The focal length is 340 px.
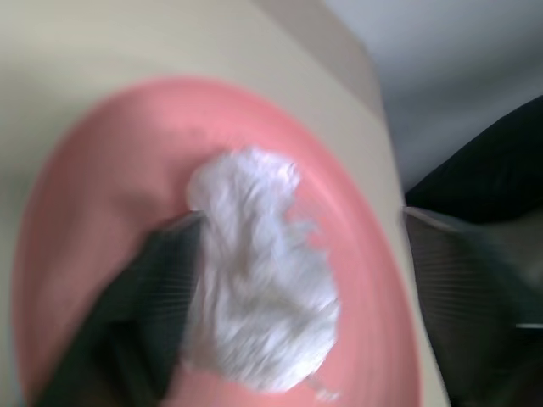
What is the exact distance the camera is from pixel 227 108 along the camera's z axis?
192mm

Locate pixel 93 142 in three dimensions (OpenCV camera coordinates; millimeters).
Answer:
(-67, -23, 129)

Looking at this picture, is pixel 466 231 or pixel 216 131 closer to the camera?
pixel 466 231

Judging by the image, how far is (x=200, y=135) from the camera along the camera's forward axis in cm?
17.2

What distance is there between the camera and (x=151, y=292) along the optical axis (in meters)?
0.07

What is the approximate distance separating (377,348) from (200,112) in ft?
0.54

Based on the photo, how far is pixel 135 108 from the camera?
0.486 feet

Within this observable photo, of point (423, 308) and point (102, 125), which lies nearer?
point (423, 308)

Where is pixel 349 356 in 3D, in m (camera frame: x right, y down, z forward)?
(0.043, 0.080, 0.174)

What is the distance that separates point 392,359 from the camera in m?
0.19

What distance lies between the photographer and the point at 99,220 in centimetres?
11.8

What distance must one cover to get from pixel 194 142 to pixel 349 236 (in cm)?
11.9

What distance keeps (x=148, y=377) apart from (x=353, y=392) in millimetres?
130

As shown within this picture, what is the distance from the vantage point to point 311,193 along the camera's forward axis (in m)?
0.22

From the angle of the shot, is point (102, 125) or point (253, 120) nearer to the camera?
point (102, 125)

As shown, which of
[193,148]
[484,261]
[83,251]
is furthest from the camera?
[193,148]

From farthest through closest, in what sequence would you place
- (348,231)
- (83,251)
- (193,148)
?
(348,231), (193,148), (83,251)

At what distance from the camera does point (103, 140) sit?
13.2 centimetres

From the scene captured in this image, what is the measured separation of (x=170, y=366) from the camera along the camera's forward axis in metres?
0.07

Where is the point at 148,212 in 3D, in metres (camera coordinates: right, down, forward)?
(-0.047, 0.004, 0.133)

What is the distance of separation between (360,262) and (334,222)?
0.03 metres

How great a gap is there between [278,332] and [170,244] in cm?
4.7
